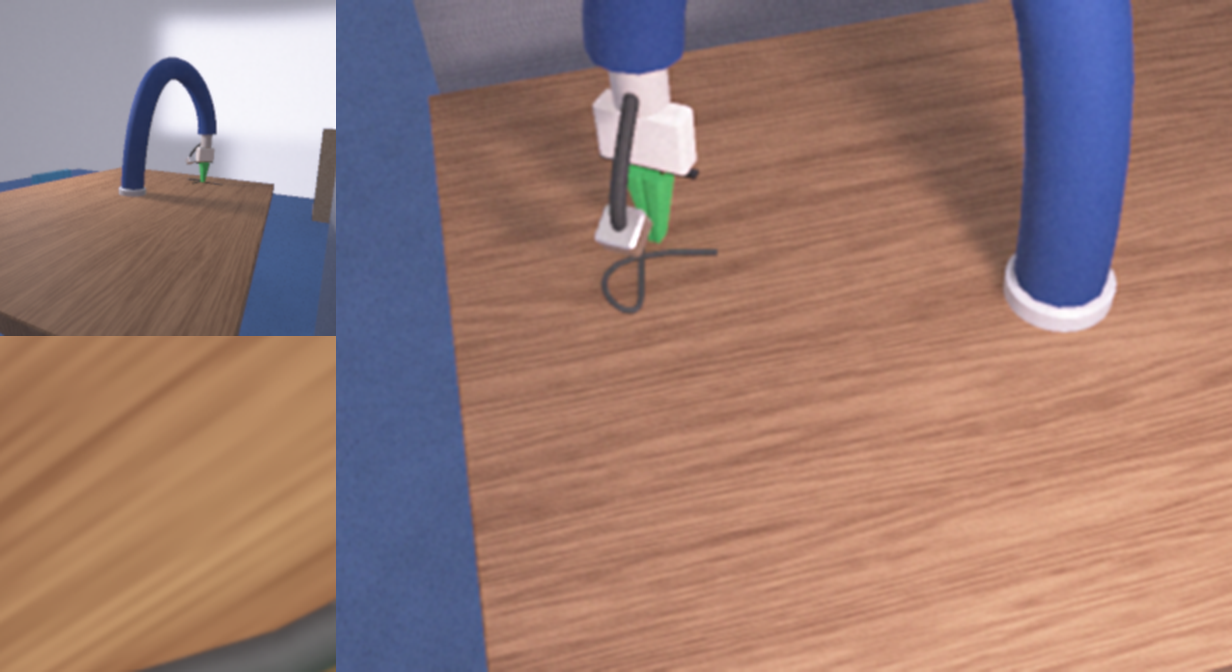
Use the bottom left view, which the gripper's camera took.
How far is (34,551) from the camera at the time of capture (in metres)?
0.09

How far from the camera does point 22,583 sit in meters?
0.09

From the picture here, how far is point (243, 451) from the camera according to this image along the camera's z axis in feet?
0.26

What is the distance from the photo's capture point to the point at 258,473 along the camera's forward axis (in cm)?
8.1

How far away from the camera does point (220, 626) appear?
0.09 metres

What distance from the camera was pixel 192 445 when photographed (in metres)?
0.08
